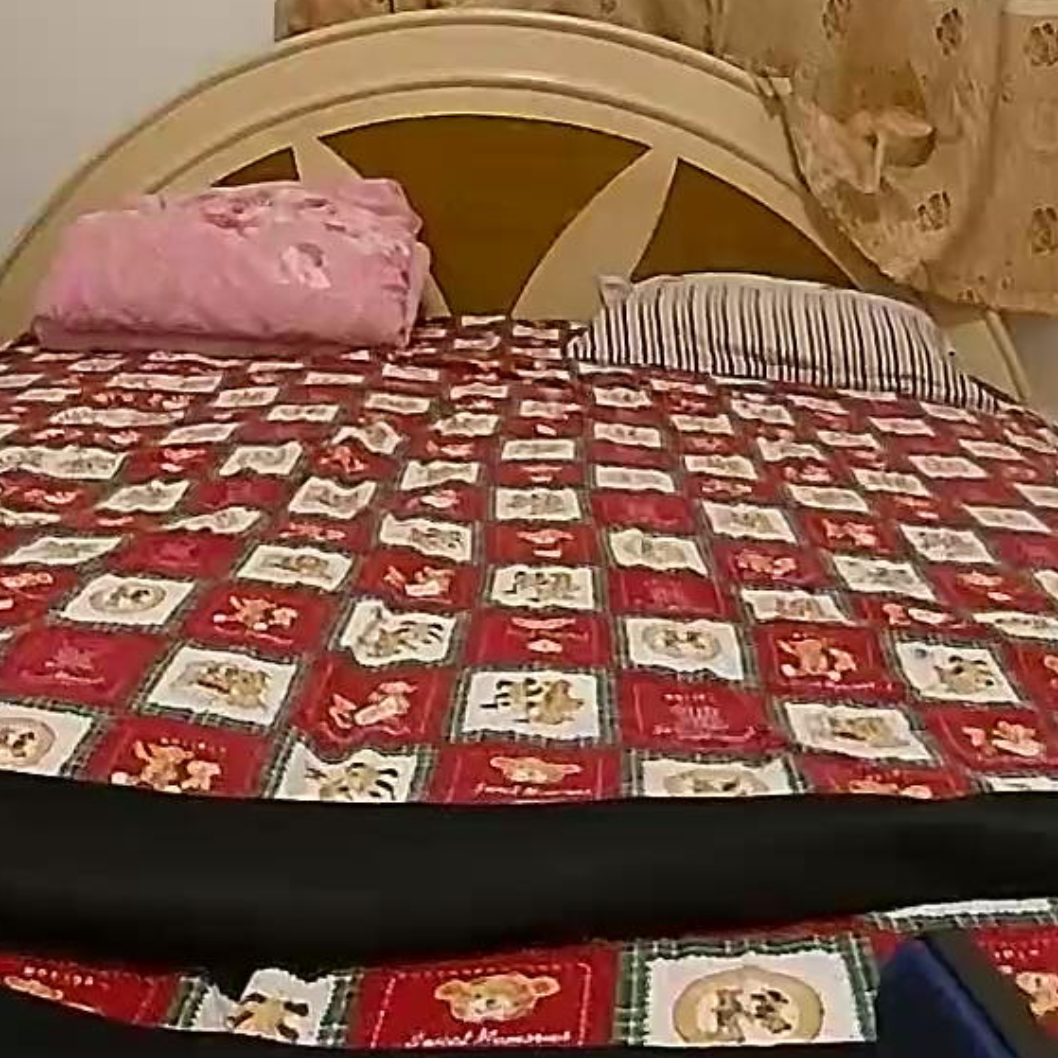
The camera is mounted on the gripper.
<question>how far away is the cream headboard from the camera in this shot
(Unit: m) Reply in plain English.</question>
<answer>That's 1.84 m.</answer>
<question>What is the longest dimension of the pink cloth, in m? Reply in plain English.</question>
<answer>Approximately 0.57 m.</answer>
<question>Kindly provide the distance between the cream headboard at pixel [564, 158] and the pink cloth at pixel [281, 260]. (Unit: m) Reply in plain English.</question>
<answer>Around 0.55 m, point to point.</answer>
